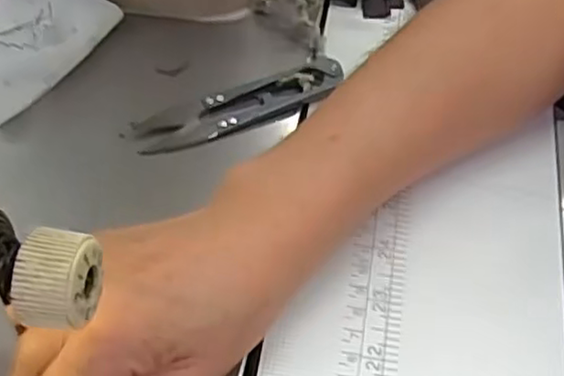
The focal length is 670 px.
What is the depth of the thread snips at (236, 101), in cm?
31.8
